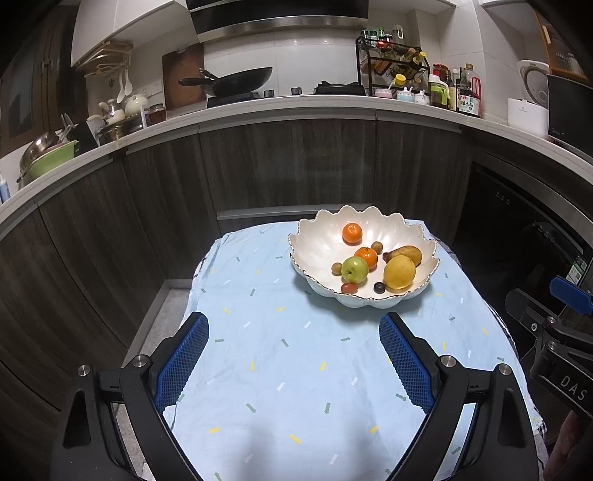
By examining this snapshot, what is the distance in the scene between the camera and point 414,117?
0.582 metres

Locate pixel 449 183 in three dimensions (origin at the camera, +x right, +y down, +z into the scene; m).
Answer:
(0.605, -0.268, 0.707)

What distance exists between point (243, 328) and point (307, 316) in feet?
0.343

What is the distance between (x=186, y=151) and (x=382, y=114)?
673 mm

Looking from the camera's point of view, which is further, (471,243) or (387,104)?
(471,243)

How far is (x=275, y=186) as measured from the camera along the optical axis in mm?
762

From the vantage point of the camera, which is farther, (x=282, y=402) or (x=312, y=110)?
(x=312, y=110)

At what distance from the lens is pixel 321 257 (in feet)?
1.539

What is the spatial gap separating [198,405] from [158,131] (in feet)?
2.633

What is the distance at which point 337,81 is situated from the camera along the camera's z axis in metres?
0.953

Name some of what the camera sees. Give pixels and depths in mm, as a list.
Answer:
- green apple (354, 269): 374 mm
- light blue cloth (296, 362): 289 mm
- white scalloped bowl (315, 244): 480 mm
- brown pear (404, 253): 387 mm
- dark wood kitchen counter (296, 111): 607 mm

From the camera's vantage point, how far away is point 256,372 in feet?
0.910

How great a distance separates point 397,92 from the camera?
76.0 centimetres

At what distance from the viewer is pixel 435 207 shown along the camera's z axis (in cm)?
77.2

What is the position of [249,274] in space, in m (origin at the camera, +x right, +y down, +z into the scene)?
(-0.087, 0.045, 0.444)

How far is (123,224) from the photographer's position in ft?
2.398

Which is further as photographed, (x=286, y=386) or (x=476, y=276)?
(x=476, y=276)

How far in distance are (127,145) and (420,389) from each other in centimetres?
98.7
